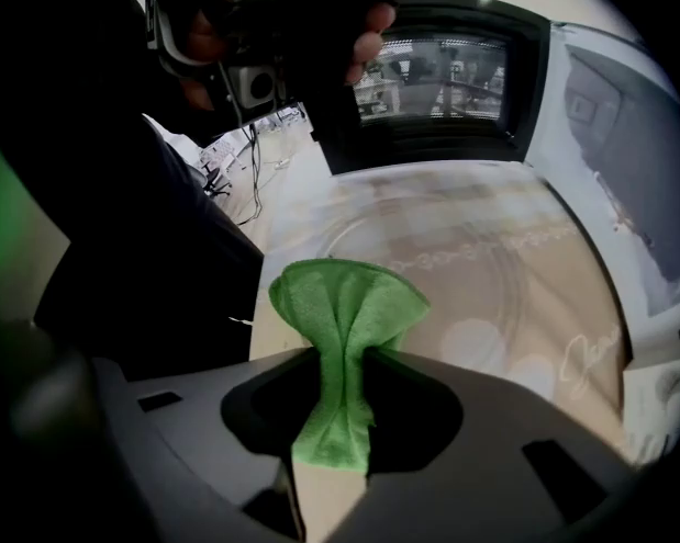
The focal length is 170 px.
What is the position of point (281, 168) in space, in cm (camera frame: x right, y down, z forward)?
(-91.4, -161.0, 226.2)

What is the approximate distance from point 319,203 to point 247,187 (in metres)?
2.935

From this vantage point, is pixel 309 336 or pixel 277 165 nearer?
pixel 309 336

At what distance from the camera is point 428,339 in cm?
13.3

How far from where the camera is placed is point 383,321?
101mm

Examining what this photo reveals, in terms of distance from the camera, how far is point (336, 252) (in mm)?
206

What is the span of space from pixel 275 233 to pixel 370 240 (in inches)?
6.51

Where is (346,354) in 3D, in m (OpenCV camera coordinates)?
(0.004, 0.052, 0.096)

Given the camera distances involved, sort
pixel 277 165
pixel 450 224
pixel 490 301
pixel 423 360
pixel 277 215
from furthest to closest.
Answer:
pixel 277 165 → pixel 277 215 → pixel 450 224 → pixel 490 301 → pixel 423 360

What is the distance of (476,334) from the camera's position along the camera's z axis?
0.120 metres

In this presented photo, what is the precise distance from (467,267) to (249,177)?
3.477 metres

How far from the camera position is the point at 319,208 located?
0.257 metres

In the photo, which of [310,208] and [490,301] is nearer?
[490,301]

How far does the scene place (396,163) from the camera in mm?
235

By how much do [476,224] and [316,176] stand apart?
0.295 m

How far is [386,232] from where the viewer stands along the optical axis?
197 millimetres

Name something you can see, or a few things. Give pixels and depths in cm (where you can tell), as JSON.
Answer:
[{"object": "bunched green cloth", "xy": [344, 308], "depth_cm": 10.2}, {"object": "clear glass turntable plate", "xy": [454, 263]}]

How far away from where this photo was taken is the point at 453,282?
14.6 cm
